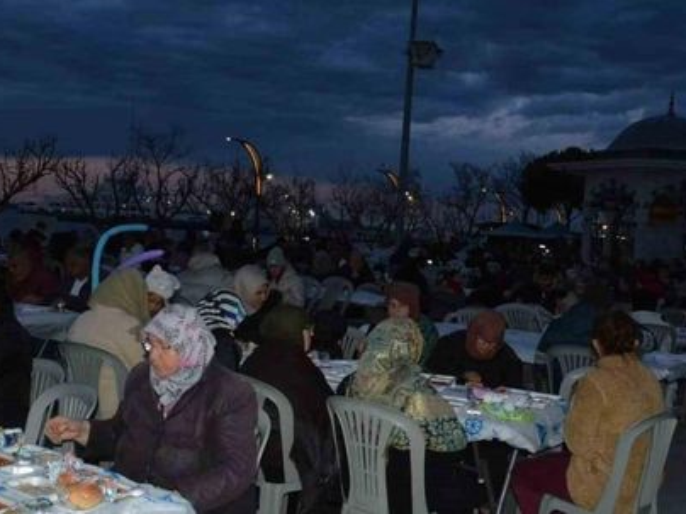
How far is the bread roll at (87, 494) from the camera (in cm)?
315.8
